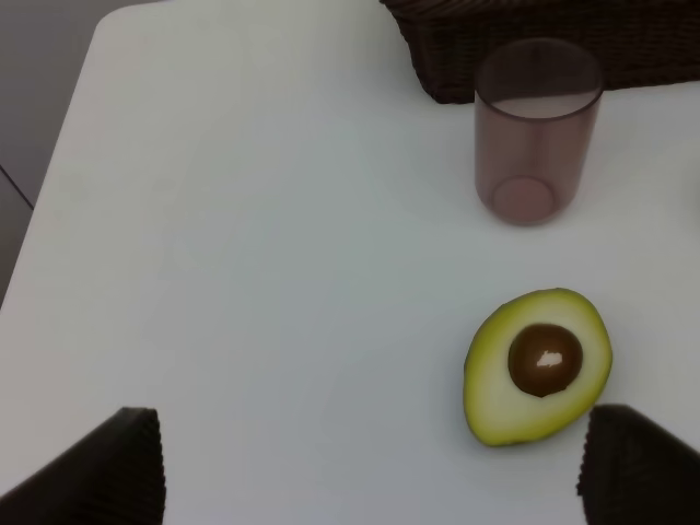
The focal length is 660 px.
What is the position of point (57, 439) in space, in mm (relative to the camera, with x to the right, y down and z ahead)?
(-148, 92, 342)

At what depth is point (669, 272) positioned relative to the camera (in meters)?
0.358

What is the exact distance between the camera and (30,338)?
0.379 metres

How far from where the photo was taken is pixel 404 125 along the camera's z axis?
0.443m

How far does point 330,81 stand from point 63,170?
0.193 meters

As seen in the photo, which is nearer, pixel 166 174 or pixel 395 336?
pixel 395 336

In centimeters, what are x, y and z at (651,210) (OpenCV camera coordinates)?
(17.2, -2.8, 38.2)

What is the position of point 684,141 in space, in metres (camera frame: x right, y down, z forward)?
(0.204, -0.071, 0.408)

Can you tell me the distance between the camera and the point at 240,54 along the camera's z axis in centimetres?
50.2

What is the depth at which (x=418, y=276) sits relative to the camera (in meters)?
0.375

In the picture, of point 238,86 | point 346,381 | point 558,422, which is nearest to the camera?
point 558,422

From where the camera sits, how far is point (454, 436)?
1.053 feet

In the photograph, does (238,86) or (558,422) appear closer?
(558,422)

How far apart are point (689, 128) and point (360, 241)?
0.708 feet

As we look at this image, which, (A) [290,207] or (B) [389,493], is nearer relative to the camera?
(B) [389,493]

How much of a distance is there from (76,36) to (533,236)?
1.567 feet

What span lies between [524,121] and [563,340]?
10.3 centimetres

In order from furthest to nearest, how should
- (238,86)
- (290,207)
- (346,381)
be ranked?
(238,86) → (290,207) → (346,381)

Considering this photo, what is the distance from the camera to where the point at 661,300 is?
0.350m

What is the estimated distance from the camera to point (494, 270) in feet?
1.218

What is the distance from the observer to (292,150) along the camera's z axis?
1.444 ft

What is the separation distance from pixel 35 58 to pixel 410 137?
412 millimetres

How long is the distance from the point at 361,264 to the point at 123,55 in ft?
0.906
